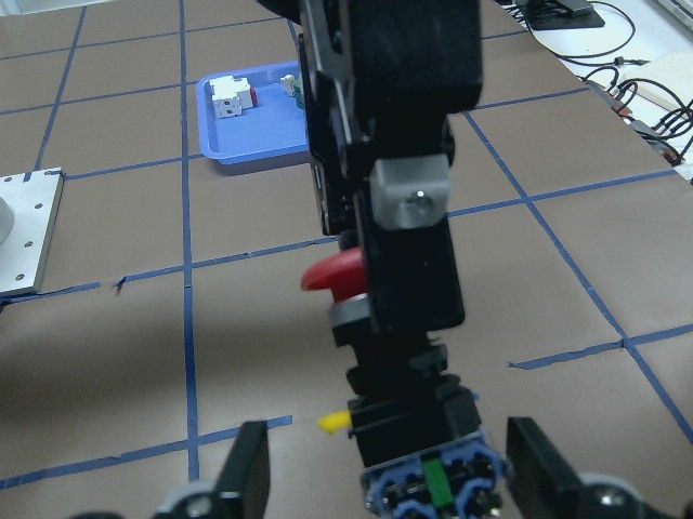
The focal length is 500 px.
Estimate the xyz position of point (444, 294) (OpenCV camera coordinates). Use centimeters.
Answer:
(3.8, 1.4, 20.0)

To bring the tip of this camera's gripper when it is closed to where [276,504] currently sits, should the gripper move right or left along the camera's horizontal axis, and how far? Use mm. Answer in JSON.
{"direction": "left", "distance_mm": 78}

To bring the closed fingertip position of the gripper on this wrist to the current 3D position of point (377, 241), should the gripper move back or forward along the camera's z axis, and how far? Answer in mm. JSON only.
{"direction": "forward", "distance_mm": 32}

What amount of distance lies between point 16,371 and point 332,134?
52.2cm

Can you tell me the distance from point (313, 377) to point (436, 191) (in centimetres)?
40.1

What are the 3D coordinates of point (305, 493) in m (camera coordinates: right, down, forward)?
(-0.040, 0.218, 0.469)

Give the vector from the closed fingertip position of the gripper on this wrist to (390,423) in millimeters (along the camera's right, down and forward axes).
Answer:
(7, 16, 65)

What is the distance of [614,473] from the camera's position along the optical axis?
0.468 m

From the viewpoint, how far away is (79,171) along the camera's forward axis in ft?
2.646

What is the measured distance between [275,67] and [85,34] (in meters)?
0.534

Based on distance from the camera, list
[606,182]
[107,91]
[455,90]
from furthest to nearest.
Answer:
[107,91] > [606,182] > [455,90]

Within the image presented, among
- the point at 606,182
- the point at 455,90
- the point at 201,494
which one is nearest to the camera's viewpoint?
the point at 201,494

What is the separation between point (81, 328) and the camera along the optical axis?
60.4 centimetres

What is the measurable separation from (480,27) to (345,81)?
4.7 cm

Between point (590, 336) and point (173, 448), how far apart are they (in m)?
0.461

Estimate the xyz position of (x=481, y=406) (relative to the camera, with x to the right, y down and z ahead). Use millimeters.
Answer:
(136, 150, 516)

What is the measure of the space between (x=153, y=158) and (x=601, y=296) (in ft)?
2.265

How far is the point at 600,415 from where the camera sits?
0.504m

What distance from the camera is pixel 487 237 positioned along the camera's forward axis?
2.196 ft

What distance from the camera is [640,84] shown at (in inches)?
37.65

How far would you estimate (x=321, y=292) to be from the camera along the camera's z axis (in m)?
0.623

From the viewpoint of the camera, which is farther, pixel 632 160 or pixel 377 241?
pixel 632 160

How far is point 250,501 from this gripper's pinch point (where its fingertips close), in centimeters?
5.1

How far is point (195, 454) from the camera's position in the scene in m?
0.498

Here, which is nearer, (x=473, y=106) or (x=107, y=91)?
(x=473, y=106)

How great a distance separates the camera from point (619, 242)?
2.139 feet
